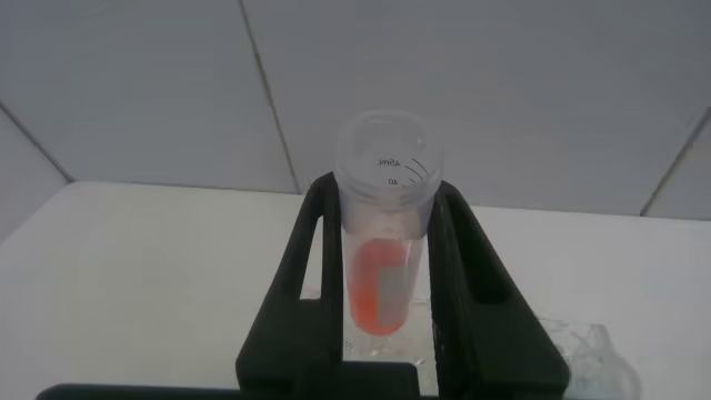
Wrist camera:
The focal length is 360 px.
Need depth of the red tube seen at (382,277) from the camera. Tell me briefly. Close to 5 in.
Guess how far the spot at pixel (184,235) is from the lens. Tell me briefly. 18 in, roughly.
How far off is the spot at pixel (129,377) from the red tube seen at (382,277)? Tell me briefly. Close to 13 in.
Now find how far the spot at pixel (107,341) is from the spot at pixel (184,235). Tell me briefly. Estimated: 6 in.
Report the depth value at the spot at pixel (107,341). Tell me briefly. 15 in, roughly.
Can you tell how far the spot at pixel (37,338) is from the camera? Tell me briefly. The camera is 15 in from the spot at pixel (37,338).
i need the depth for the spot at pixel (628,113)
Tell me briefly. It's roughly 12 in from the lens.
